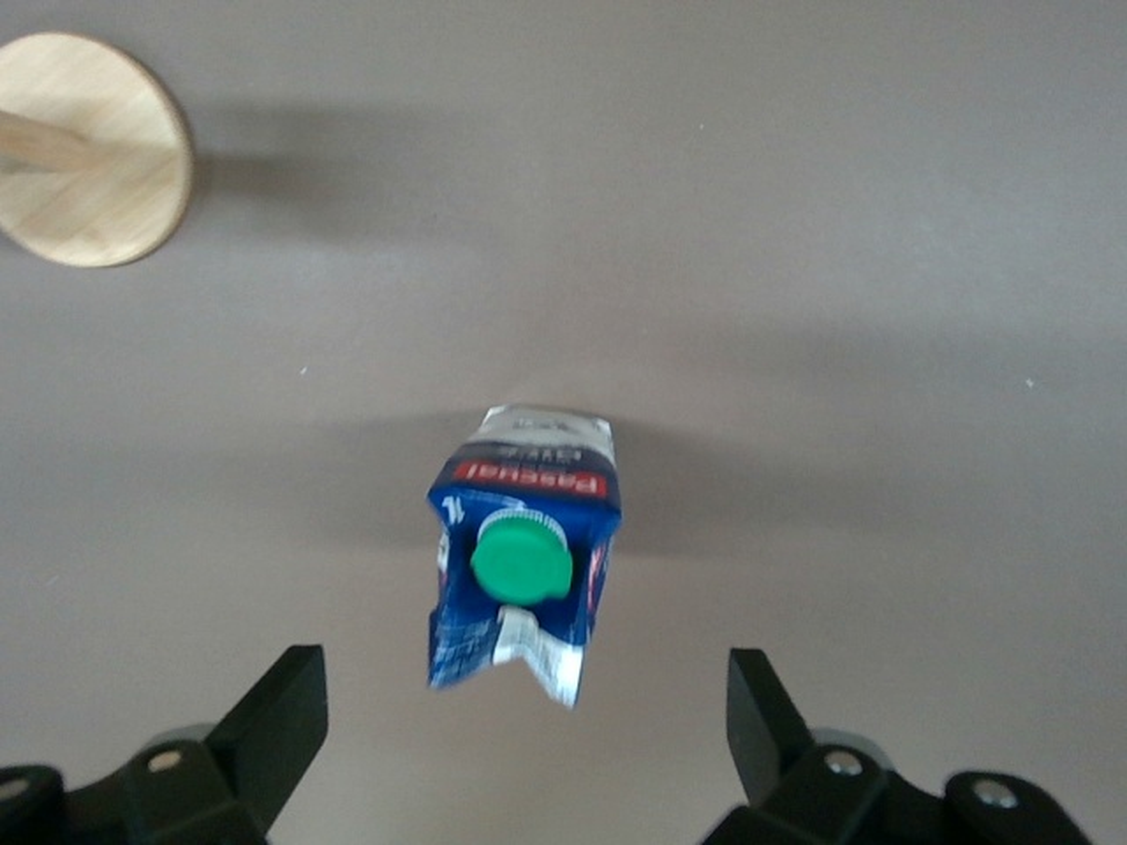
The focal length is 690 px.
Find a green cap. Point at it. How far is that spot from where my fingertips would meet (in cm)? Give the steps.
Where the fingertips would meet: at (526, 688), depth ≈ 16.4 cm
Green cap: at (522, 558), depth ≈ 22.8 cm
Forward = object depth - fingertip depth = 22.8 - 16.4 = 6.4 cm
Right of the fingertips ≈ -0.5 cm
Down from the fingertips ≈ -1.9 cm
Straight-line distance = √(forward² + right² + down²) = √(6.4² + (-0.5)² + (-1.9)²) = 6.7 cm
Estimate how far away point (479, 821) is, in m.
0.477
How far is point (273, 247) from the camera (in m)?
0.399
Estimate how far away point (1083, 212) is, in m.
0.392
